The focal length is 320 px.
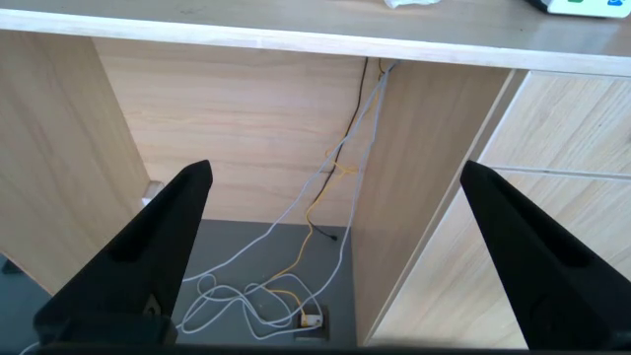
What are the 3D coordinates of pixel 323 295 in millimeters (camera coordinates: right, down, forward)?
(23, 407, 1218)

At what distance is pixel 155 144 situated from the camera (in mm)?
1108

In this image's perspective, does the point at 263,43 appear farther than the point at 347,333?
No

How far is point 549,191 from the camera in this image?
397 mm

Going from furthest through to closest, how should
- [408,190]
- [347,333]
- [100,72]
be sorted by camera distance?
[347,333], [100,72], [408,190]

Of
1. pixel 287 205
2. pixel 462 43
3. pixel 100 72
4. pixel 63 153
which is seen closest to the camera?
pixel 462 43

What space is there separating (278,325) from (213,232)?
1.546 ft

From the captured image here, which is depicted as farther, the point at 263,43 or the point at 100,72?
the point at 100,72

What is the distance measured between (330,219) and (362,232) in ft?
0.837

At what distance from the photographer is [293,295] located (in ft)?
3.972

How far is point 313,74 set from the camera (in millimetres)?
912

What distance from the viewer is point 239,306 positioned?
46.52 inches

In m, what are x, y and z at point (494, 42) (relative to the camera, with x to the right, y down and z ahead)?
(0.148, -0.120, 0.275)

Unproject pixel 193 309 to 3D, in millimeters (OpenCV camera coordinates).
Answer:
(-442, 440, 1168)

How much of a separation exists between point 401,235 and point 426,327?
0.309m

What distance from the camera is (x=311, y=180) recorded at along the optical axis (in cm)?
121.2

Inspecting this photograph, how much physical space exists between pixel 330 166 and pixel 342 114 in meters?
0.213

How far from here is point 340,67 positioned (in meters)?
0.894

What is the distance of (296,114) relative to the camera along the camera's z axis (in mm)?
1009

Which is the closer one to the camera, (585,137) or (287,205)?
(585,137)

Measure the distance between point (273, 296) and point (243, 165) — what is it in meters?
0.491

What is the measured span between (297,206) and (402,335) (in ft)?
2.032

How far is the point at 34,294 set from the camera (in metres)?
1.157
